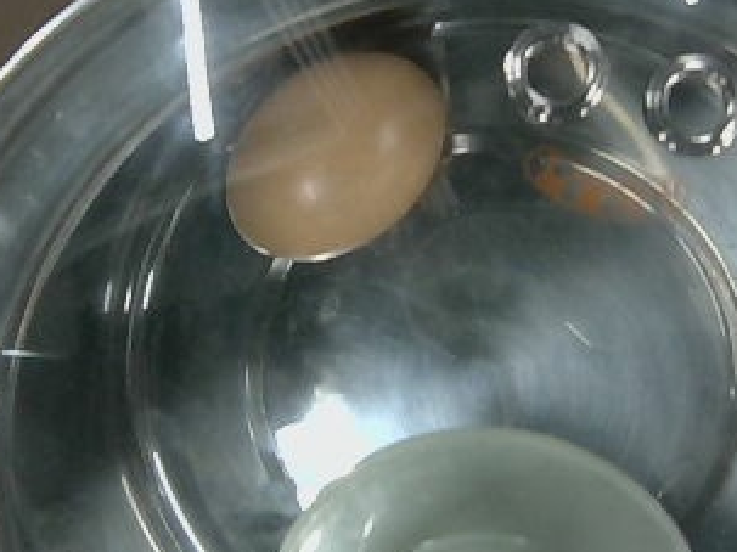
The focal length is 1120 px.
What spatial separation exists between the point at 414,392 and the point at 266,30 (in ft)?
0.436

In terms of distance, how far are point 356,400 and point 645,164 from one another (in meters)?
0.102

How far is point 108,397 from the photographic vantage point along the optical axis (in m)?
0.277

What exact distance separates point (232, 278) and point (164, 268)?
0.067 feet

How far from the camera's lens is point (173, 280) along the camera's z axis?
28.0 centimetres

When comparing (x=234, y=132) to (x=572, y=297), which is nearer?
(x=234, y=132)

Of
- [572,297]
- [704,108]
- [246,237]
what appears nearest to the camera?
[704,108]

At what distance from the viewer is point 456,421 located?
310 mm

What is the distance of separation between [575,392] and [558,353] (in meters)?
0.012

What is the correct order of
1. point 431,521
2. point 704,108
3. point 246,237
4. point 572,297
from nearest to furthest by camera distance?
point 431,521, point 704,108, point 246,237, point 572,297

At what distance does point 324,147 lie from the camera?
0.846 ft

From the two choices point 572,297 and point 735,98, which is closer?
point 735,98

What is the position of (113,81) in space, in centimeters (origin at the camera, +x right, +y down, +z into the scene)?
(-4.7, -3.6, 20.8)

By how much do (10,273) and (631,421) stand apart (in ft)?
0.539

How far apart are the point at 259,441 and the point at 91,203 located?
103 mm

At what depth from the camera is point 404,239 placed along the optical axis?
299 mm

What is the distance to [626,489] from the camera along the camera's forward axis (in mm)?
223

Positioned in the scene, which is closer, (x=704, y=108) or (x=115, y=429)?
(x=704, y=108)

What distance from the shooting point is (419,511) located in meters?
0.214

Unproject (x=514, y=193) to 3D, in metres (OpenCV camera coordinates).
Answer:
(0.038, -0.021, 0.288)

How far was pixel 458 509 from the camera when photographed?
0.212 meters

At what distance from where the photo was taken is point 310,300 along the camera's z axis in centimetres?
30.5

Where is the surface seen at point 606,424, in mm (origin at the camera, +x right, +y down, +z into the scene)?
(64, 40, 304)
